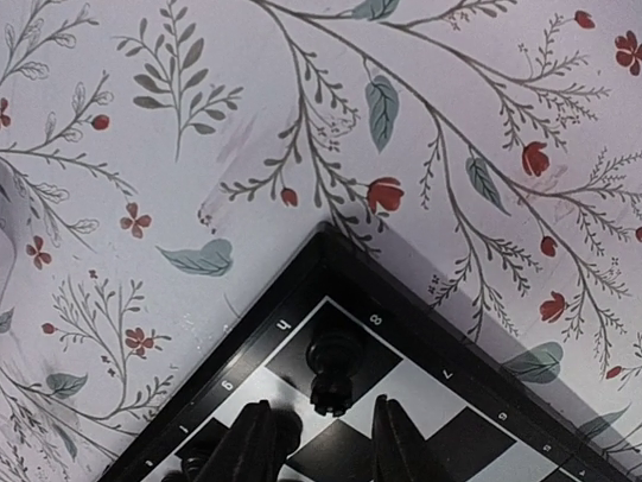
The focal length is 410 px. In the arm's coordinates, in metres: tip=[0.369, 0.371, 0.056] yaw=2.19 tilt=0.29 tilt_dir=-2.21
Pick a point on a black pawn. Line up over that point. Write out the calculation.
Black pawn: at (335, 350)
Spot straight below the gripper: (326, 371)
Error right in the image ≈ 0.002 m
Error up in the image ≈ 0.007 m
Image right, in the arm's axes = (cos(yaw), sin(yaw)) = (cos(2.19), sin(2.19)) = (-0.580, 0.814)
Image up, in the arm's axes = (-sin(yaw), cos(yaw)) = (-0.814, -0.580)
Move = error right × image right + error up × image up = 0.002 × (-0.580, 0.814) + 0.007 × (-0.814, -0.580) = (-0.007, -0.002) m
Target = tip + move = (0.369, 0.371) + (-0.007, -0.002) = (0.362, 0.369) m
Length of the move = √((-0.007)² + (-0.002)²) = 0.007 m
Lined up to begin with (within 0.02 m)? 0.007 < 0.02, so yes
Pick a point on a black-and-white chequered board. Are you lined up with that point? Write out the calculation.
Black-and-white chequered board: at (501, 454)
Spot straight below the gripper: (326, 371)
Error right in the image ≈ 0.065 m
Error up in the image ≈ -0.046 m
Image right, in the arm's axes = (cos(yaw), sin(yaw)) = (cos(2.19), sin(2.19)) = (-0.580, 0.814)
Image up, in the arm's axes = (-sin(yaw), cos(yaw)) = (-0.814, -0.580)
Move = error right × image right + error up × image up = 0.065 × (-0.580, 0.814) + (-0.046) × (-0.814, -0.580) = (0.000, 0.080) m
Target = tip + move = (0.369, 0.371) + (0.000, 0.080) = (0.369, 0.451) m
Length of the move = √(0.000² + 0.080²) = 0.080 m
Lined up (within 0.02 m)? 0.080 ≥ 0.02, so no
